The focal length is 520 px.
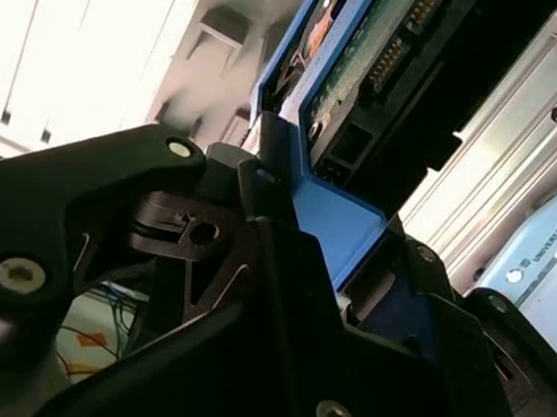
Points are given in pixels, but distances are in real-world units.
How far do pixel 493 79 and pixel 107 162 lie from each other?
8.3 centimetres

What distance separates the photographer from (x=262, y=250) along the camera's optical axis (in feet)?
0.30

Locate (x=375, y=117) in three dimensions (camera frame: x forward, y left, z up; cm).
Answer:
(12.3, -2.3, 2.1)

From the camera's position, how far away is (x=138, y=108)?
0.48m

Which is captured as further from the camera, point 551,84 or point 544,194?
point 544,194

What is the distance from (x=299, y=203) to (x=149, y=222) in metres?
0.04

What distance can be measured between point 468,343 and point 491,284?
47.6 centimetres

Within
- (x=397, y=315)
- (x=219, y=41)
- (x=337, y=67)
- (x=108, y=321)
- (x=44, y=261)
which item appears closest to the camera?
(x=44, y=261)

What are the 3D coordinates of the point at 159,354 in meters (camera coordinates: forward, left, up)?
(0.070, 0.016, -0.020)

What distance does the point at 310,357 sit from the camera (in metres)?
0.07

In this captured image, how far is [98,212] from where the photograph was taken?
0.09 meters

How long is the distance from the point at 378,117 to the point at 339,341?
62 mm

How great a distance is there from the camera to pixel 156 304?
1.33m

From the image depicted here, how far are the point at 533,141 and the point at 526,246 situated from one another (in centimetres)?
10.2

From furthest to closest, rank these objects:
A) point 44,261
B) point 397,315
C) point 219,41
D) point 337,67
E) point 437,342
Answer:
point 219,41
point 337,67
point 397,315
point 437,342
point 44,261

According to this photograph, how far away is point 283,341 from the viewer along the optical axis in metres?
0.07

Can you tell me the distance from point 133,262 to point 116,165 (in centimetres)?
2.1

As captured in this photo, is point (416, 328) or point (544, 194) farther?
point (544, 194)

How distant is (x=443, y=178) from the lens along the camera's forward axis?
514 millimetres

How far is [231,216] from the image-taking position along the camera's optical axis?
11.2 centimetres

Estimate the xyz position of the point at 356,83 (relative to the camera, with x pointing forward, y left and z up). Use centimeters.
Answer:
(12.7, -1.9, 3.0)

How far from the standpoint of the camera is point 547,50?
1.465ft

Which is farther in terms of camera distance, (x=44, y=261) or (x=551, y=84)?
(x=551, y=84)
